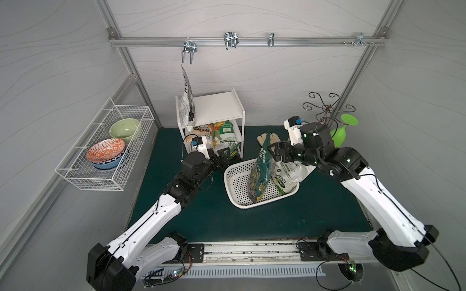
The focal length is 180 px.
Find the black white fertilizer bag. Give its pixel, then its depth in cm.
(187, 114), 69.0 cm
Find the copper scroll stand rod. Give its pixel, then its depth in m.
(316, 102), 0.905 m
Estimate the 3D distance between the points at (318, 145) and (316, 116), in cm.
40.9
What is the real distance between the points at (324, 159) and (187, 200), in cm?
40.7
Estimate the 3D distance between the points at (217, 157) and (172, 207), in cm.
22.7
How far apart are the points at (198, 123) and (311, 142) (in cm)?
48.0
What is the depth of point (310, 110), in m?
0.854
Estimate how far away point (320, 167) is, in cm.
45.8
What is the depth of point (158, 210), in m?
0.484
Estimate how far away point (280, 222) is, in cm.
83.9
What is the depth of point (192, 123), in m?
0.735
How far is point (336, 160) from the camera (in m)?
0.433
